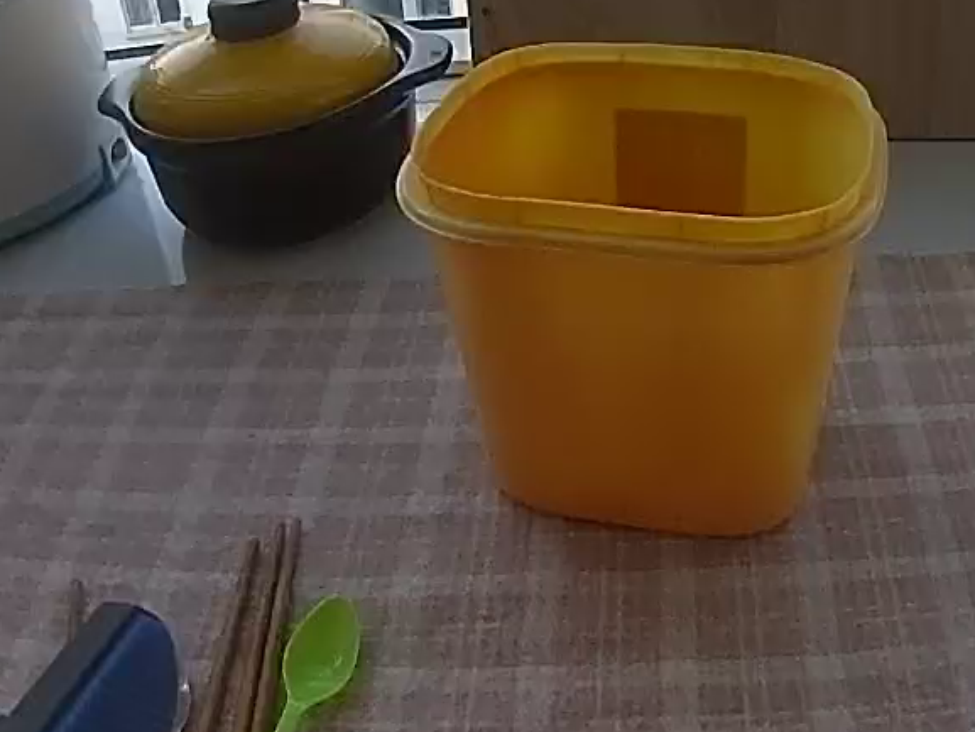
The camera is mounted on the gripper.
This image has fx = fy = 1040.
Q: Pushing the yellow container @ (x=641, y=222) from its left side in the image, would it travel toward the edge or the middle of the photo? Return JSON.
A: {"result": "the edge"}
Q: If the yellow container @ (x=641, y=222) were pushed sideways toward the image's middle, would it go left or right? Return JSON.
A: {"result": "left"}
